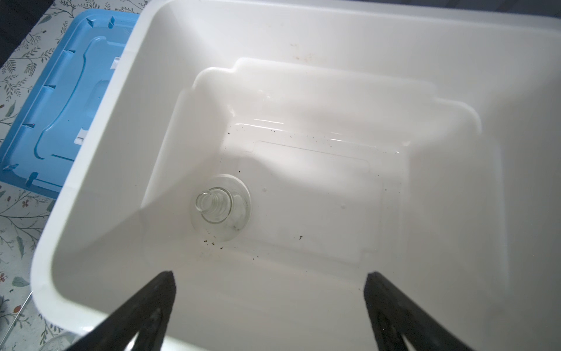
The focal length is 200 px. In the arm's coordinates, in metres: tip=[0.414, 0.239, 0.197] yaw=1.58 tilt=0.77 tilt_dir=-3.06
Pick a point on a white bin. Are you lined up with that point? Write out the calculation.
White bin: pixel (378, 116)
Spot straight below the gripper: (277, 253)
Offset right in the image ≈ 0.127 m
Offset up in the image ≈ 0.150 m
Image right, in the arm's axes = (cos(yaw), sin(yaw)) = (cos(1.58), sin(1.58)) = (-0.009, 1.000)
Image up, in the arm's axes = (-sin(yaw), cos(yaw)) = (-1.000, -0.009)
Move = offset right × image right + offset up × image up = 0.127 × (-0.009, 1.000) + 0.150 × (-1.000, -0.009) = (-0.151, 0.126) m
New position = tip + move = (0.414, 0.239) + (-0.151, 0.126) = (0.263, 0.365) m
Distance to move = √((-0.151)² + 0.126²) = 0.197 m
Lined up (within 0.02 m)? 0.197 ≥ 0.02, so no
